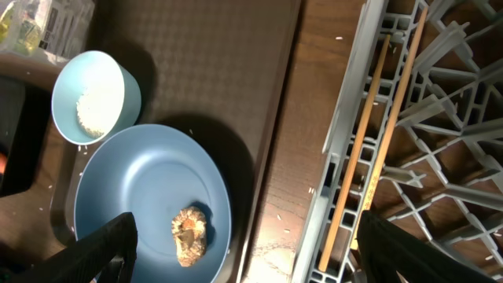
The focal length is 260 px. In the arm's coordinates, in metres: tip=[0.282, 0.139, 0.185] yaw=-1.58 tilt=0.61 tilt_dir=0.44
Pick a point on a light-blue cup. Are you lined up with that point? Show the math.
Light-blue cup: at (91, 70)
Spot straight below the gripper: (301, 191)
Gap right in the picture ≈ -0.274 m
Gap up in the picture ≈ 0.155 m
Picture right, in the arm's axes = (cos(yaw), sin(yaw)) = (cos(-1.58), sin(-1.58)) = (-0.009, -1.000)
Picture up, in the arm's axes = (-sin(yaw), cos(yaw)) = (1.000, -0.009)
Move = gap right * picture right + gap up * picture up = -0.274 * (-0.009, -1.000) + 0.155 * (1.000, -0.009) = (0.157, 0.273) m
New position = tip + move = (0.282, 0.139) + (0.157, 0.273) = (0.439, 0.412) m
Distance to move = sqrt(0.157^2 + 0.273^2) = 0.315 m
Lined up (within 0.02 m)? 0.315 >= 0.02, so no
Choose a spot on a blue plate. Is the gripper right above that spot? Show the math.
Blue plate: at (151, 176)
Spot straight below the gripper: (301, 191)
Gap right in the picture ≈ -0.188 m
Gap up in the picture ≈ 0.014 m
Picture right, in the arm's axes = (cos(yaw), sin(yaw)) = (cos(-1.58), sin(-1.58)) = (-0.009, -1.000)
Picture up, in the arm's axes = (-sin(yaw), cos(yaw)) = (1.000, -0.009)
Move = gap right * picture right + gap up * picture up = -0.188 * (-0.009, -1.000) + 0.014 * (1.000, -0.009) = (0.016, 0.188) m
New position = tip + move = (0.282, 0.139) + (0.016, 0.188) = (0.298, 0.327) m
Distance to move = sqrt(0.016^2 + 0.188^2) = 0.189 m
Lined up (within 0.02 m)? 0.189 >= 0.02, so no
